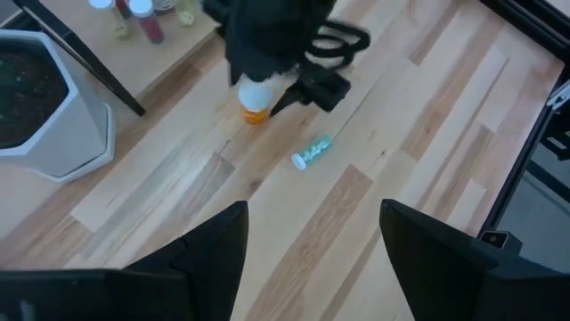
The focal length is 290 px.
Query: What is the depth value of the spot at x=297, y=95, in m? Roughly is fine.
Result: About 0.32m.
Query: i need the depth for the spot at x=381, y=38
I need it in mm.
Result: About 514mm.
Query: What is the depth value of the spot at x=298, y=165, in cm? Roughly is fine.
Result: About 42cm.
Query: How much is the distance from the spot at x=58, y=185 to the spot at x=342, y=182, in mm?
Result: About 397mm.
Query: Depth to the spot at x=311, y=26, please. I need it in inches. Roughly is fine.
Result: About 10in.
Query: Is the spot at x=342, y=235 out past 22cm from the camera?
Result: Yes.
